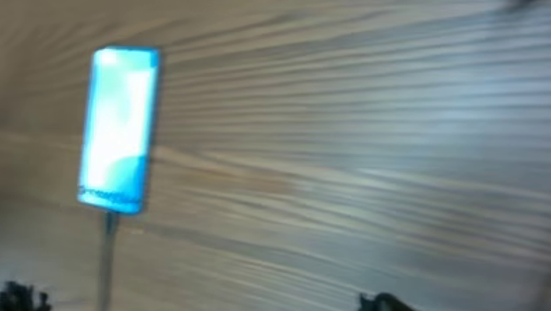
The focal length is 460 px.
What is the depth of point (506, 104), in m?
0.300
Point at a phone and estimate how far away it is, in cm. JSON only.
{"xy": [125, 65], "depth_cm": 43.8}
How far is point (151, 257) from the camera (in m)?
0.430
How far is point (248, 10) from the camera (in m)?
0.389
